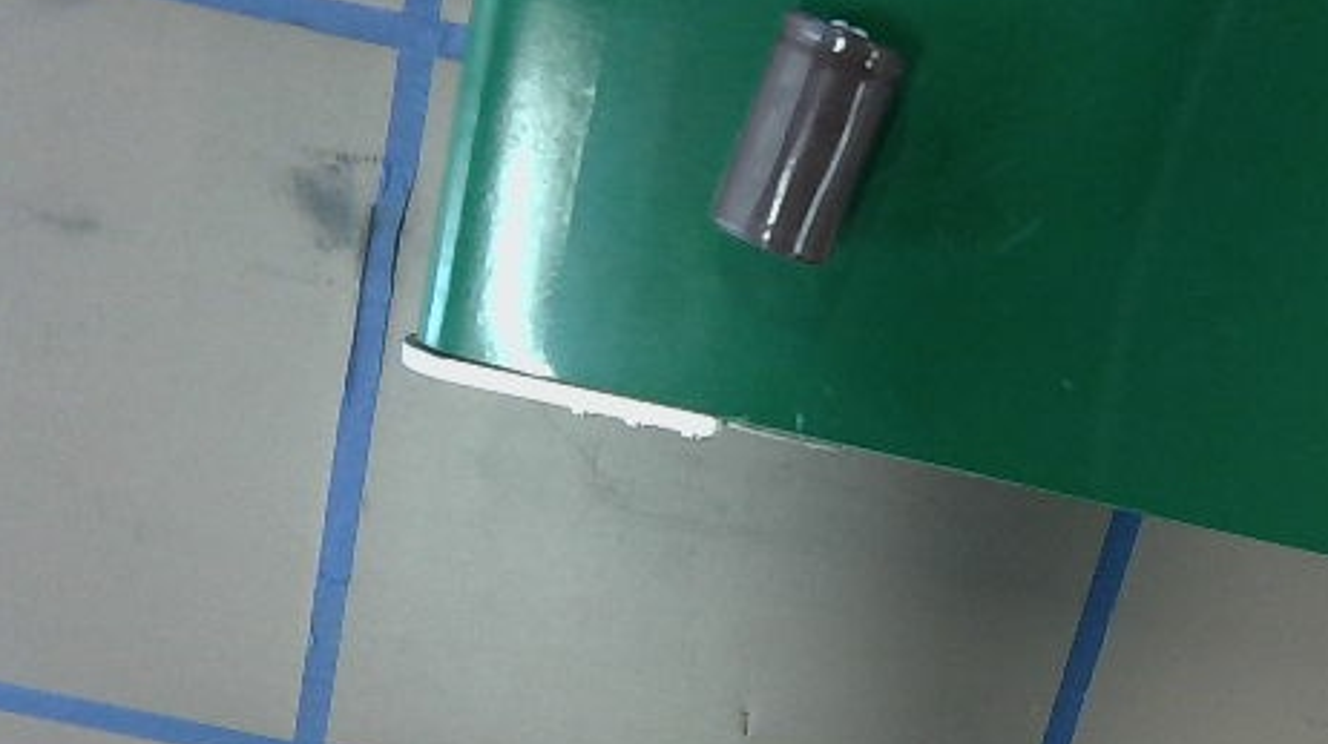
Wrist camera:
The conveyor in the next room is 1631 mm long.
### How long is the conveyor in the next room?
1631 mm

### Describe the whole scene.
A dark brownish cylinder with a shiny wrapper lies on a smooth, glossy green surface with a bright reflection near its left edge. Part of the green surface's lower edge has a white strip along it. Below and to the left is a greyish surface marked with lines of blue tape and a few dark smudges.

### Estimate the capacitor seen at x=809, y=133's real width, not how big it looks in the image. In millimeters, please.
29 mm

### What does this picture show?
It shows a dark, shiny cylindrical part lying on a glossy green surface, next to a grey surface with blue tape lines.

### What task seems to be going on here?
The camera seems to be looking down at a small part on a green surface, possibly to pick it up.

